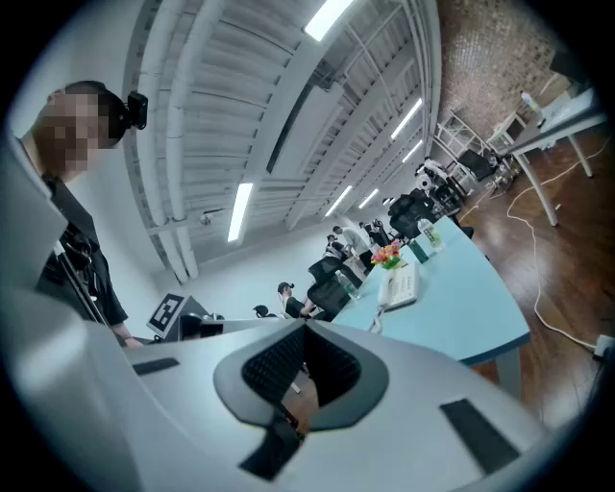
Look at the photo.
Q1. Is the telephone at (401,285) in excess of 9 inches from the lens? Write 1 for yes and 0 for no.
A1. 1

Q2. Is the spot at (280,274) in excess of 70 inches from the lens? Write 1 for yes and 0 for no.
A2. 1

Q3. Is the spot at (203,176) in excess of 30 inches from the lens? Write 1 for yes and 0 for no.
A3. 1

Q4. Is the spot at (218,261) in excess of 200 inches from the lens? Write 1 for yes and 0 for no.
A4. 0

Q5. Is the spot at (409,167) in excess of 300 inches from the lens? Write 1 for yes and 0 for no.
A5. 0

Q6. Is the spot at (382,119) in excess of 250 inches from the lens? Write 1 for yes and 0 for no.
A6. 0

